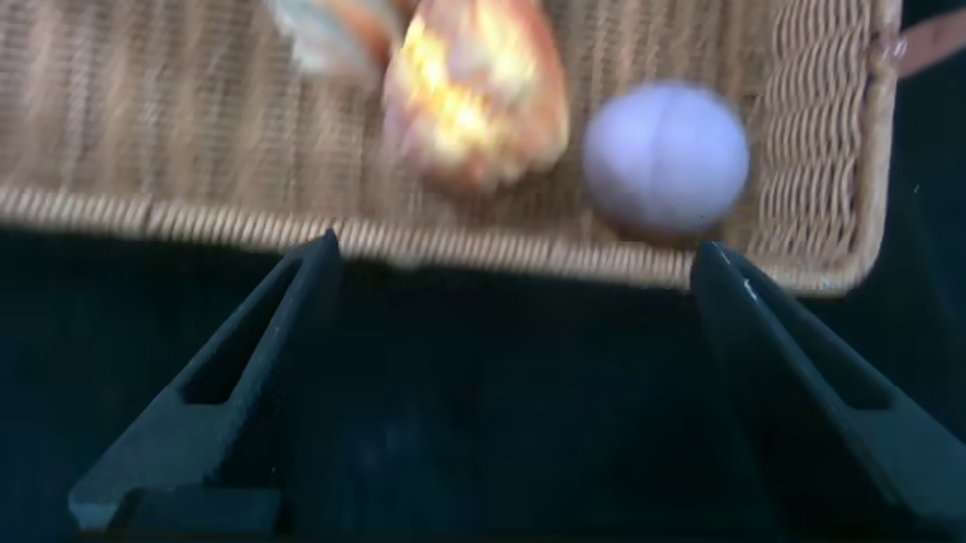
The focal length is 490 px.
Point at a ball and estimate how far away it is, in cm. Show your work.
Position in the image: (666, 142)
Endpoints: (583, 159), (749, 159)
Size in pixels = 749 - 583 = 166 px
Actual size ≈ 6.6 cm
Distance from the camera = focal length × actual size / size in pixels = 490 × 6.6 / 166 = 19.5 cm
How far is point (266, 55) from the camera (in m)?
0.219
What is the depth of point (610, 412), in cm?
24.5
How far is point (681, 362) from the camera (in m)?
0.253
